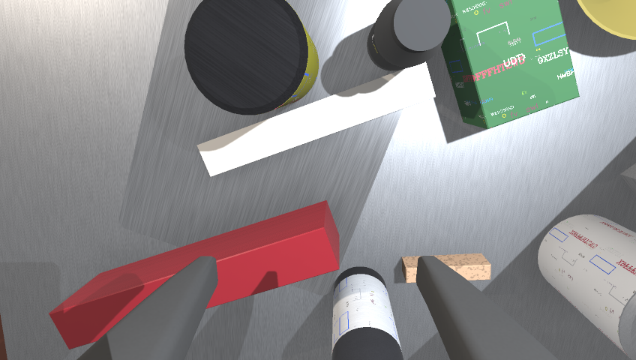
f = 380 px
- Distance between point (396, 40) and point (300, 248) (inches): 6.1
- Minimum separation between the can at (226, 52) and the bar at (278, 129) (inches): 0.2
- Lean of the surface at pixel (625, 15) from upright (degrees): 44
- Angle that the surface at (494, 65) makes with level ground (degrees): 0
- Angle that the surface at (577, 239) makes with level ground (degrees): 90
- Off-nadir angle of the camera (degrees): 14
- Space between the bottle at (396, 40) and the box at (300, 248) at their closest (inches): 4.8
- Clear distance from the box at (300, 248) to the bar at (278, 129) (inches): 2.1
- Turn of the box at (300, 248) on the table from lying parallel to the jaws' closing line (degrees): 19
